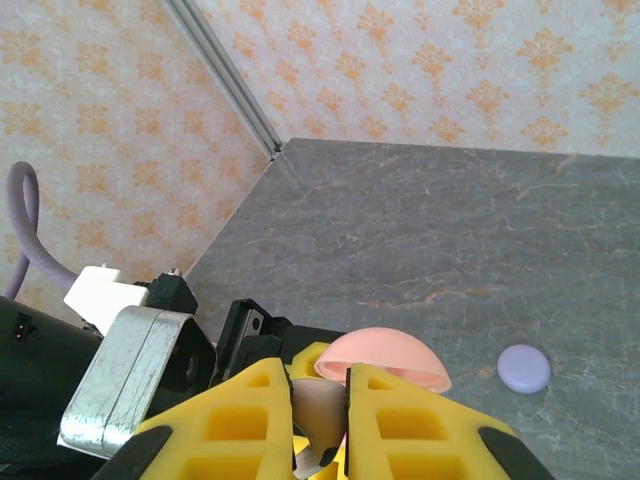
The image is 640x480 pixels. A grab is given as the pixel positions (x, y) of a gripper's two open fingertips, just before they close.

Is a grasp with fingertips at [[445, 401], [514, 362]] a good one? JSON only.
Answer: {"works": false, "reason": "finger_hits_object"}

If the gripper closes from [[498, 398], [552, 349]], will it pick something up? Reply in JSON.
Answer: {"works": true}

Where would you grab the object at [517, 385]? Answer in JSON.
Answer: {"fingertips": [[487, 369], [562, 372]]}

